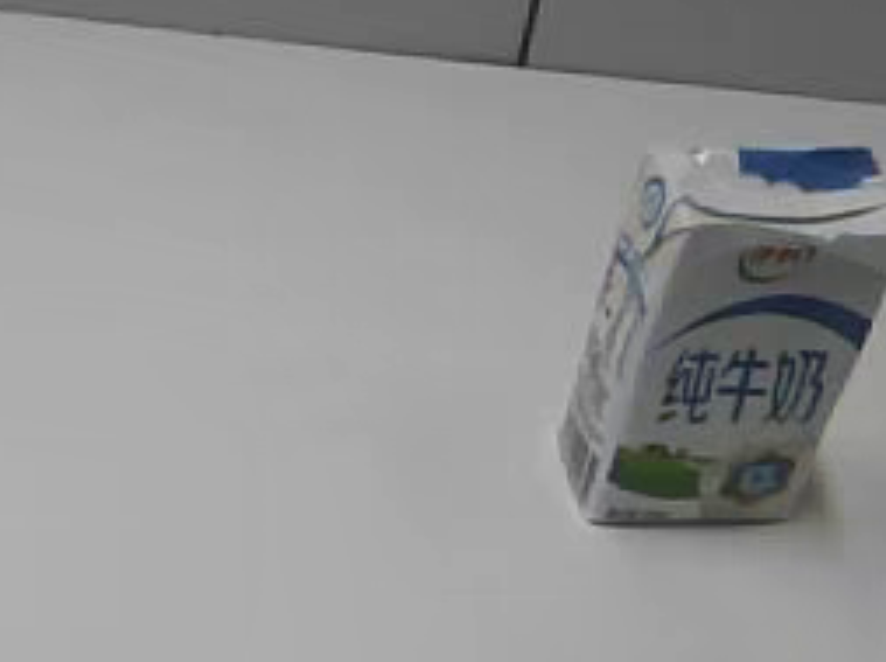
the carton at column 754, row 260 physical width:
7.2 centimeters
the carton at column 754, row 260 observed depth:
45.5 centimeters
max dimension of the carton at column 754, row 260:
11.1 centimeters
